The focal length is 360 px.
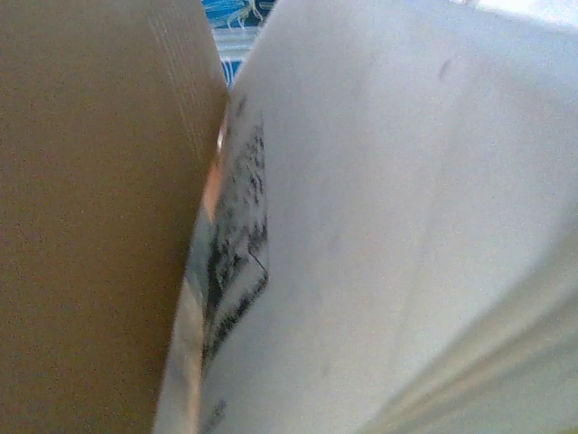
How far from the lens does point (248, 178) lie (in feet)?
0.384

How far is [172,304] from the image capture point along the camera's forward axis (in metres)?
0.101

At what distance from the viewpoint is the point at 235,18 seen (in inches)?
24.25

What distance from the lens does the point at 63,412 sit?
5.8 centimetres

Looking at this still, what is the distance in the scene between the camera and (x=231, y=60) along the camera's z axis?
2.214 ft

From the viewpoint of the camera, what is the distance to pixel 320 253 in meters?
0.086

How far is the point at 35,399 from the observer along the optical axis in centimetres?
5.2

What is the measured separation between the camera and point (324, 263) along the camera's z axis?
0.276 ft
